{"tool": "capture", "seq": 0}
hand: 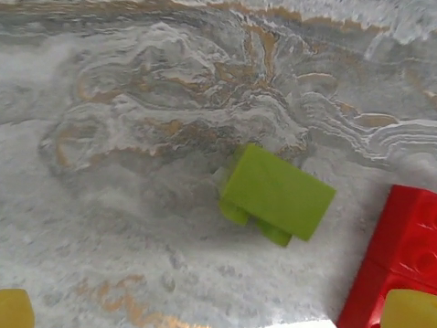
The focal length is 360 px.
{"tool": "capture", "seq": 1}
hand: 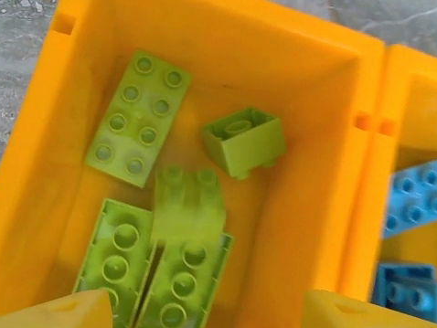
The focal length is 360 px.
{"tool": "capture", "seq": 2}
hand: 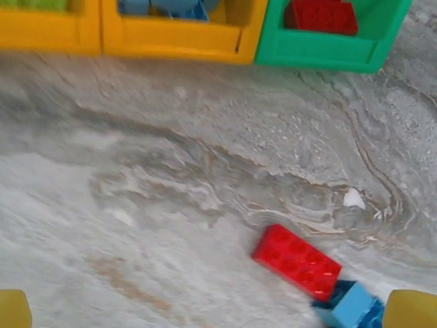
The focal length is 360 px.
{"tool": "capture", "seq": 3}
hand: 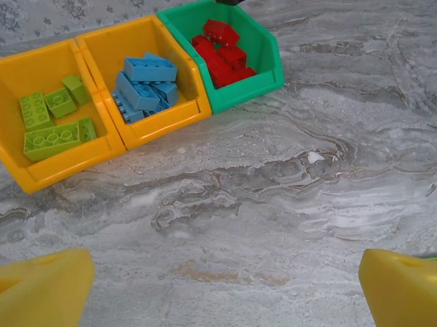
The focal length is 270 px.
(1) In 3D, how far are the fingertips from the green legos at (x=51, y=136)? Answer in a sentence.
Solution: The distance separating the green legos at (x=51, y=136) from the fingertips is 32.5 cm.
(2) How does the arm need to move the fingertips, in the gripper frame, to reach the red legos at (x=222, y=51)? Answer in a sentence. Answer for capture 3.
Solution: Getting the fingertips onto the red legos at (x=222, y=51) requires moving 0.5 cm left, 5.0 cm up and 38.8 cm forward.
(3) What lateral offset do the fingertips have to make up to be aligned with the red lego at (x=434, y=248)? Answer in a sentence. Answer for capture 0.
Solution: The left-right offset of the red lego at (x=434, y=248) with respect to the end effector is 8.1 cm right.
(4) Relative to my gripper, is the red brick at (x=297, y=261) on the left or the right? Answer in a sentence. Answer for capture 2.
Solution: To reach the red brick at (x=297, y=261), the hand has to go right.
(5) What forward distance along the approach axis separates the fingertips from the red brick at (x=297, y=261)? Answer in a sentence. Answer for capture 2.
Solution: Along the tool axis, the red brick at (x=297, y=261) sits beyond the tool tip by 15.1 cm.
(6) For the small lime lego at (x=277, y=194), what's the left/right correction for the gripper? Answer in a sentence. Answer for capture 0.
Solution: The side offset from the fingertips to the small lime lego at (x=277, y=194) works out to 2.2 cm right.
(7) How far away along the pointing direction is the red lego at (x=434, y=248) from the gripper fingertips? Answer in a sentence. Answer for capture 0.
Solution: The red lego at (x=434, y=248) lies ahead of the gripper tips, along the gripper axis, by 3.5 cm.
